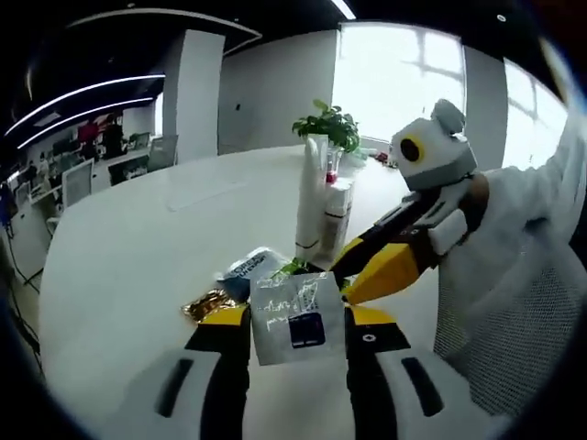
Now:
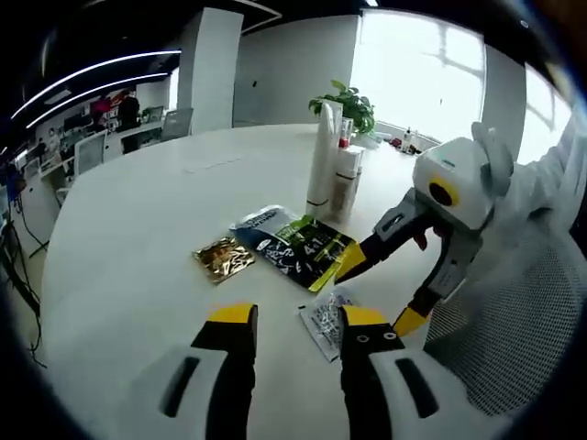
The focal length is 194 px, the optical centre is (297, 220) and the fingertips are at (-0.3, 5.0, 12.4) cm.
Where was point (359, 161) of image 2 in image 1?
[349, 196]
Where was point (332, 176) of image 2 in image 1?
[321, 215]
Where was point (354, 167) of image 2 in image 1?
[343, 204]
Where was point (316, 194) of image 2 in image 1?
[305, 236]
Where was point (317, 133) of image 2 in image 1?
[303, 163]
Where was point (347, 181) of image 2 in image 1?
[337, 220]
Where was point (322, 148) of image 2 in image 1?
[309, 185]
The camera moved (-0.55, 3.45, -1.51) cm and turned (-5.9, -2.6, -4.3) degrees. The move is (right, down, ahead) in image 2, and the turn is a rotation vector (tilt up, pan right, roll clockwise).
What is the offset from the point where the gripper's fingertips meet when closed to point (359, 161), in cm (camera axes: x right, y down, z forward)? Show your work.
Same point in image 1: (349, 196)
Lens distortion: too large to triangulate
Depth by eye: about 27.5 cm
Right of the camera: about 9.5 cm
Down from the camera: about -8.9 cm
From the fingertips = (right, down, depth) - fingertips = (9.5, -8.9, 27.5) - (-0.3, 5.0, 12.4) = (9.8, -13.9, 15.1) cm
Between the fingers? no
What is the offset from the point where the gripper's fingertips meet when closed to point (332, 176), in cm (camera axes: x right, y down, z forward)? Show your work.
Same point in image 1: (321, 215)
Lens distortion: too large to triangulate
Depth by eye: about 27.8 cm
Right of the camera: about 5.1 cm
Down from the camera: about -6.5 cm
From the fingertips = (right, down, depth) - fingertips = (5.1, -6.5, 27.8) - (-0.3, 5.0, 12.4) = (5.4, -11.5, 15.4) cm
Between the fingers? no
